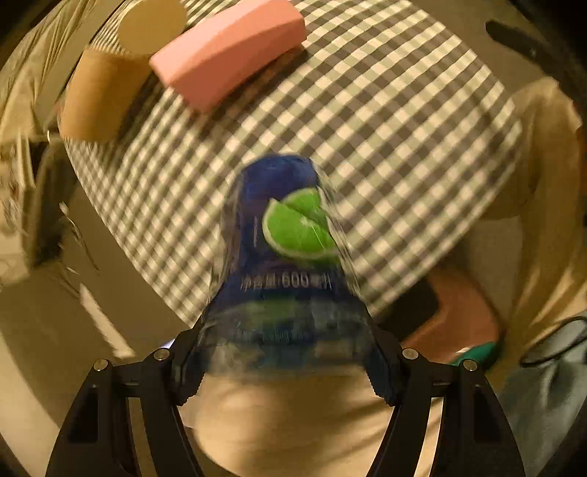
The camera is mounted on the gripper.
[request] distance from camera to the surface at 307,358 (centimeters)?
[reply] 6.6 centimeters
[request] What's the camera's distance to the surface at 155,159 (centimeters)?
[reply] 16.0 centimeters
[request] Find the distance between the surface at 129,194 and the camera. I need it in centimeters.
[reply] 17.5 centimeters
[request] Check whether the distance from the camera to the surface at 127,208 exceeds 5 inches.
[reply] Yep
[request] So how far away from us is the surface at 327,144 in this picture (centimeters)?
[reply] 13.2 centimeters
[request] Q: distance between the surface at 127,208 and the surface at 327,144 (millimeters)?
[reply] 191 millimeters
